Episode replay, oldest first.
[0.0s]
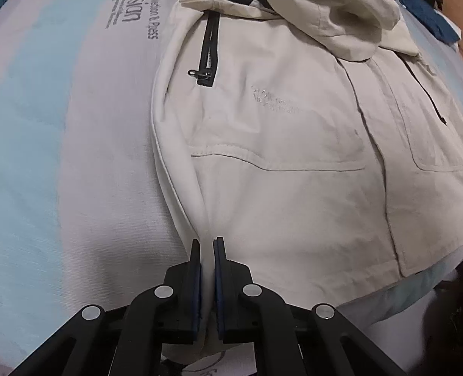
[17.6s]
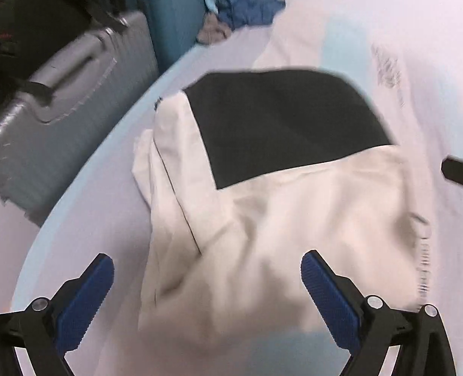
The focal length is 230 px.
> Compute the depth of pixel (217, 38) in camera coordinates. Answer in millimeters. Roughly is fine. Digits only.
587
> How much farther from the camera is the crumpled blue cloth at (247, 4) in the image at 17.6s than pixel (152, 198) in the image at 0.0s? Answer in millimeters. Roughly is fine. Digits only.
436
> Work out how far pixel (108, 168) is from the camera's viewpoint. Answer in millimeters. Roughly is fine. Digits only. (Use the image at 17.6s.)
339
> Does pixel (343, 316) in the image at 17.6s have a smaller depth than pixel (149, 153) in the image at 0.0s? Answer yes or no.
yes
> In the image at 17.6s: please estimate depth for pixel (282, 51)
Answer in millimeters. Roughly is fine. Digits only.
544
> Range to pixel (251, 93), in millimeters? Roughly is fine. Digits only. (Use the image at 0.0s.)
203
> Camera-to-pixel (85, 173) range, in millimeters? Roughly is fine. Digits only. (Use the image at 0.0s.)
162
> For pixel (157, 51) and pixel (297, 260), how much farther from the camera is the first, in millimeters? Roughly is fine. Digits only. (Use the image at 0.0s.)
49
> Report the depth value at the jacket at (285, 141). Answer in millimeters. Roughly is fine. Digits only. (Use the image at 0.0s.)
192
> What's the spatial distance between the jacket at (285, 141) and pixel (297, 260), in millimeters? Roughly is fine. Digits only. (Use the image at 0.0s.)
96
